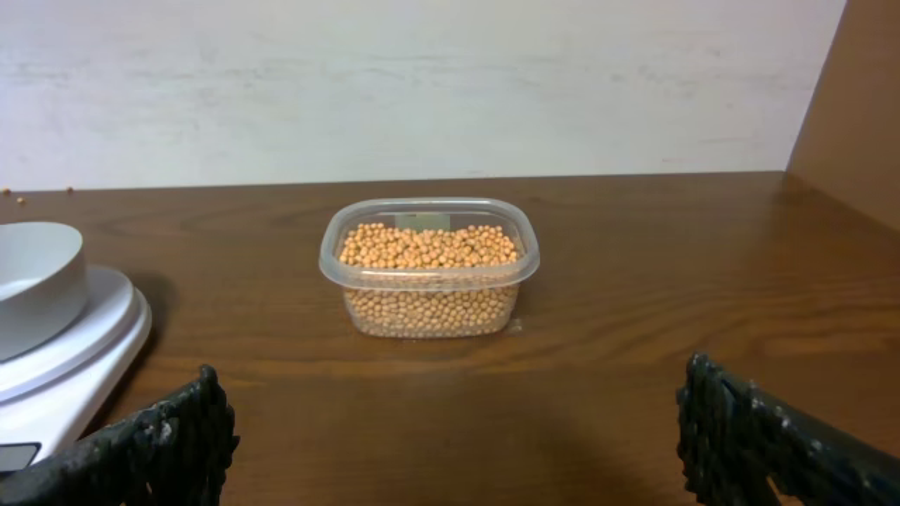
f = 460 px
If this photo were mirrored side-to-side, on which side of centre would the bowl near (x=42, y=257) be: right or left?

right

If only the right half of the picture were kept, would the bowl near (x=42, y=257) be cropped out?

yes

